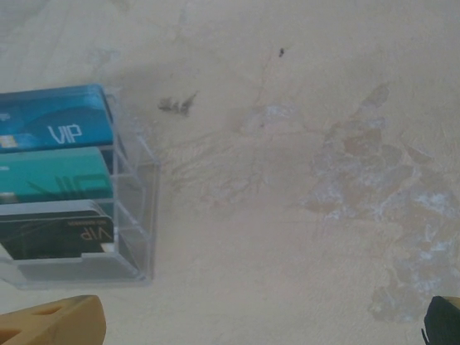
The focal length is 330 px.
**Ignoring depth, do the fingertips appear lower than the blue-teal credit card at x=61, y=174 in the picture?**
Yes.

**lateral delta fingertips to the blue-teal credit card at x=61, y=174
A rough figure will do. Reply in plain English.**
Looks like 13 centimetres to the left.

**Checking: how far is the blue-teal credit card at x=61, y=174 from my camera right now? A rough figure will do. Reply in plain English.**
Approximately 21 centimetres.

